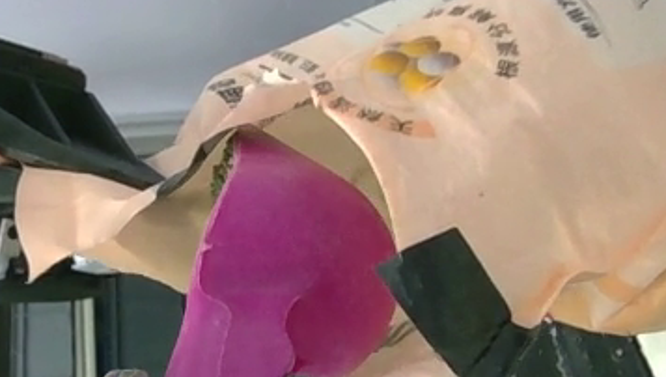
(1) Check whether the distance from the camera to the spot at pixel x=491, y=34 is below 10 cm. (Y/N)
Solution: N
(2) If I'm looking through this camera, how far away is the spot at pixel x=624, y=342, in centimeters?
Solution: Relative to the camera, the spot at pixel x=624, y=342 sits at a depth of 42.3 cm.
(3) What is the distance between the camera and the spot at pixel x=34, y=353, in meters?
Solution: The spot at pixel x=34, y=353 sits 2.143 m from the camera.
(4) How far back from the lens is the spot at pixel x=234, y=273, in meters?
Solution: The spot at pixel x=234, y=273 has a depth from the camera of 0.167 m.
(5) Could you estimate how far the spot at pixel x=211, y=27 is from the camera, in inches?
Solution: In this image, the depth of the spot at pixel x=211, y=27 is roughly 31.0 in.
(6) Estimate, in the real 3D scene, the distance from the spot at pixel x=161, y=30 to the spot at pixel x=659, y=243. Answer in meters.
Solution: The spot at pixel x=161, y=30 and the spot at pixel x=659, y=243 sit about 0.645 m from each other.
